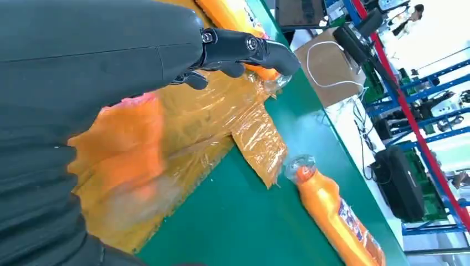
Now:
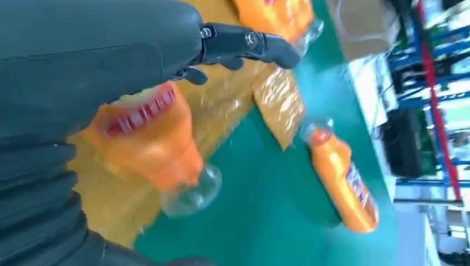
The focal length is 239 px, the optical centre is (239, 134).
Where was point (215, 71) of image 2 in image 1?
[192, 113]
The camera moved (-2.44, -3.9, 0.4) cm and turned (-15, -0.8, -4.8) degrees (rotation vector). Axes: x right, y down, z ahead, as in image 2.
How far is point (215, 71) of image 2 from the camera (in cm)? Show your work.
In image 1: (192, 113)
Lens distortion: small
Corrected for the turn = (192, 113) rotated by (15, 0.8, 4.8) degrees = (197, 43)
Disparity in y = 43 - 71 = -28 px
Pixels from centre = 43 - 134 = -91 px
Depth = (focal length · move down - pixels from centre · move ahead) / disparity = (239 · (-3.9) - (-91) · 0.4) / (-28) = (-932.1 - (-36.4)) / (-28) = -895.7 / (-28) = 32.0 cm
